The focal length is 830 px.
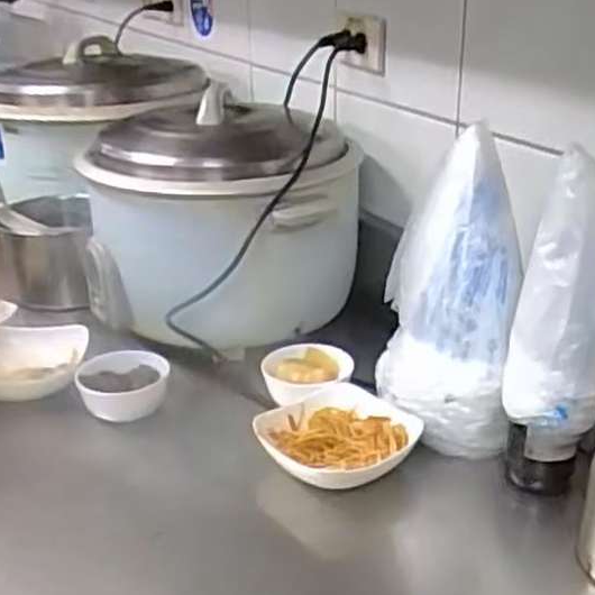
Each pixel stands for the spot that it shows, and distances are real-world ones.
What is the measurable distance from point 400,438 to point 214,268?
0.33 metres

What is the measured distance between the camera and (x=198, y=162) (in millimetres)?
992

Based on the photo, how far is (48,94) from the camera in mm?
1355

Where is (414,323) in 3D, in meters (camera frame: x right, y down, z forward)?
(0.129, 0.029, 0.901)

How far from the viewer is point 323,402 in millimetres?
932

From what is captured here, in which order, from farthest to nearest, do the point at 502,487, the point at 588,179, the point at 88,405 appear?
1. the point at 88,405
2. the point at 502,487
3. the point at 588,179

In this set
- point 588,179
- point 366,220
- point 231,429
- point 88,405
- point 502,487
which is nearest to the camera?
point 588,179

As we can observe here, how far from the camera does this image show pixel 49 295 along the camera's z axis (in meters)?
1.30

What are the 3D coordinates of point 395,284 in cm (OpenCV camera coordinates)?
(11.3, -1.5, 94.6)

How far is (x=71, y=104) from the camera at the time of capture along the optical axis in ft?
4.42

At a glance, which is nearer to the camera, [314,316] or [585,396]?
[585,396]

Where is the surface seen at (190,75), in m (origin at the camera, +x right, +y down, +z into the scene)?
(-0.187, -0.388, 1.467)

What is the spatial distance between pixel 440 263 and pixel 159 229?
1.216 ft

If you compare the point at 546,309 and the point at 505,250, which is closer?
the point at 546,309

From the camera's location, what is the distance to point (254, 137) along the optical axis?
3.495 feet

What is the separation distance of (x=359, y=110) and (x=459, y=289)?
0.51m

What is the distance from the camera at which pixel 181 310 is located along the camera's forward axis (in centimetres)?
104.7

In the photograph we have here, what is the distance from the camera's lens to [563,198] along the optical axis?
727mm

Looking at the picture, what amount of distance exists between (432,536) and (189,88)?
0.90 meters

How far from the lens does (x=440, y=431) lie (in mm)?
874

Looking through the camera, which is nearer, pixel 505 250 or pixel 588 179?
pixel 588 179

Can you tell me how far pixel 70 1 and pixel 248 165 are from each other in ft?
6.32

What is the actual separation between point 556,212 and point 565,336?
11.4cm
